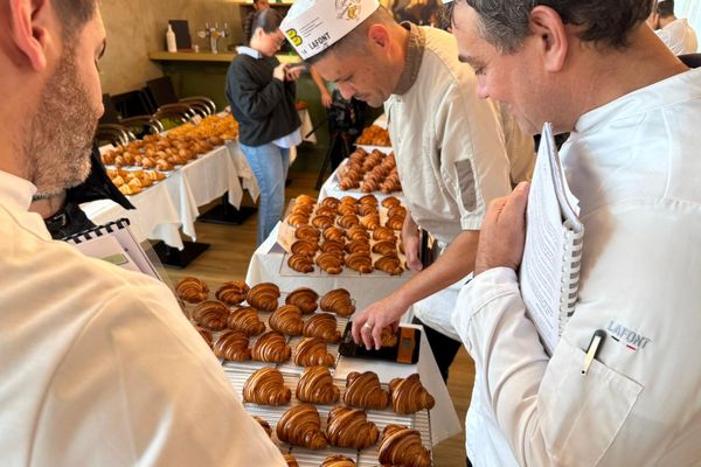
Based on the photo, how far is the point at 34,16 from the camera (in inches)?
21.7

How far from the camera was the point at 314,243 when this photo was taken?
264 cm

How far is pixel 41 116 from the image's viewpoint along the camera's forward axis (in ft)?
1.91

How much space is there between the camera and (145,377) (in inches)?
19.0

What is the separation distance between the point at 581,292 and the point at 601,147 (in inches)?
9.1

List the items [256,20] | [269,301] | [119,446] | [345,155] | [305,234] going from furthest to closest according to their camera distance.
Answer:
[345,155] > [256,20] > [305,234] > [269,301] > [119,446]

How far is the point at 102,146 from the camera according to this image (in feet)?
14.8

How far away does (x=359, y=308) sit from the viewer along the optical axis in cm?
252

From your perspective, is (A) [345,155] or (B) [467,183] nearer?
(B) [467,183]

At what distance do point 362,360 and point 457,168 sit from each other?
71cm

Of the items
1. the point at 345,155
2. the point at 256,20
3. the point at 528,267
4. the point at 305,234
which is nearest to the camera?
the point at 528,267

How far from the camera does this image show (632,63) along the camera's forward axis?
797 mm

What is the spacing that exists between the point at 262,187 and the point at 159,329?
402 centimetres

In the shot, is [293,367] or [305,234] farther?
[305,234]

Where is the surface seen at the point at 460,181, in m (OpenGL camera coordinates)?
(0.34, 0.16, -1.58)

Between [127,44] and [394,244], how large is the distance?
5.32 m

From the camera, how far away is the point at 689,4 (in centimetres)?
539

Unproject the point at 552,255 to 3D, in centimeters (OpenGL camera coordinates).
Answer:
(31, -3, -81)

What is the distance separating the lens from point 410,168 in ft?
5.79

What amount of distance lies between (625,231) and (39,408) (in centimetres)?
72

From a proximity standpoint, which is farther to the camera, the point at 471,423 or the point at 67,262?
the point at 471,423

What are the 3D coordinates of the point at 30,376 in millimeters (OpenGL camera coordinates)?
(-271, -121, -442)

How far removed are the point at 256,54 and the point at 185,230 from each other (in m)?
1.49
